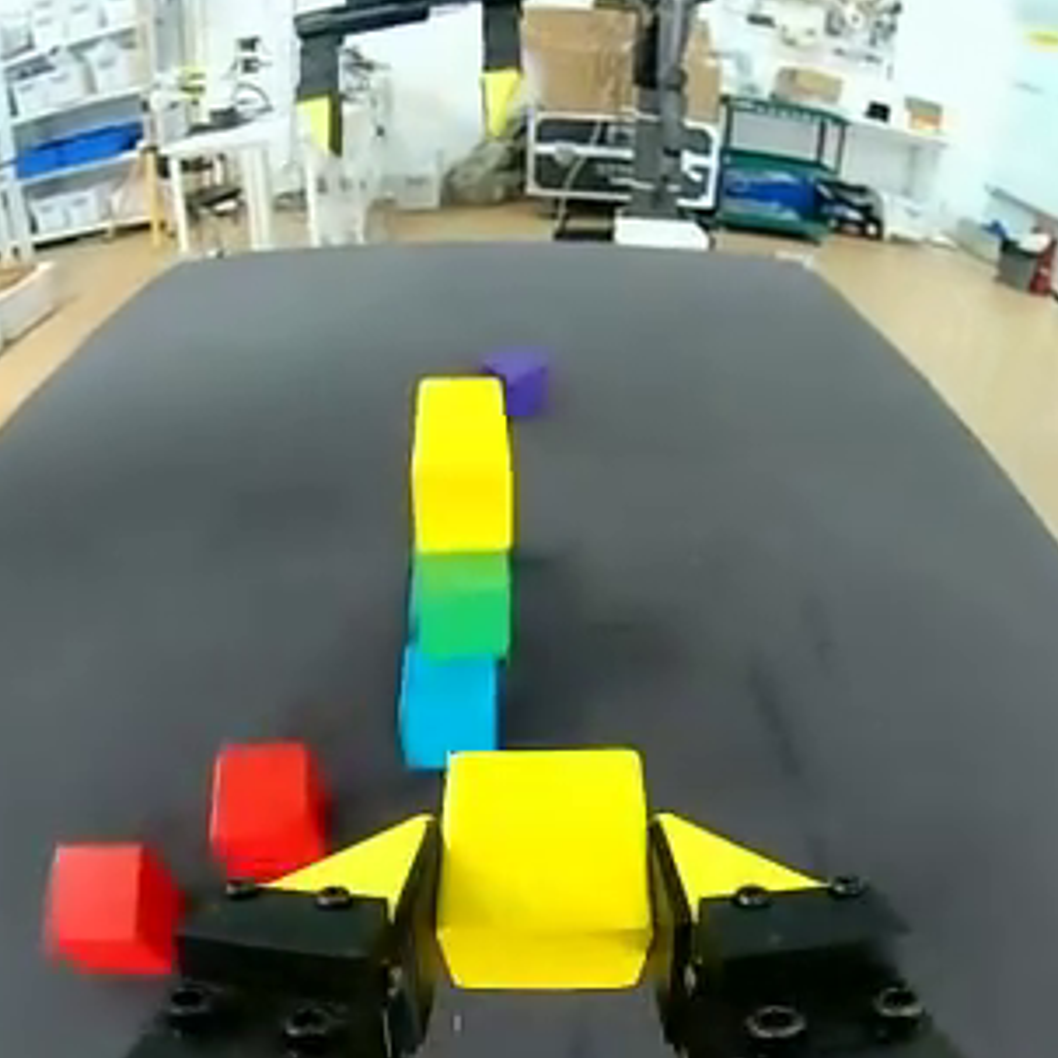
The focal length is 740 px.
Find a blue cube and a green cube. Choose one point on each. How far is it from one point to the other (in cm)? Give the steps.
Blue cube: pixel (452, 696), depth ≈ 22.7 cm
Green cube: pixel (459, 591), depth ≈ 22.1 cm
Difference in the image plane ≈ 3.3 cm
Depth difference = 22.7 − 22.1 = 0.6 cm
Straight-line distance = √(difference in the image plane² + depth difference²) = √(3.3² + 0.6²) = 3.4 cm
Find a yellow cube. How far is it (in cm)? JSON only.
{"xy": [542, 829], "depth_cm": 10.4}
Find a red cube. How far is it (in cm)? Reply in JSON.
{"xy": [263, 825], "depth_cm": 18.5}
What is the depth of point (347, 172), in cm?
278.6
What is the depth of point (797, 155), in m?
3.682
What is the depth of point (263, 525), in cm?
33.3
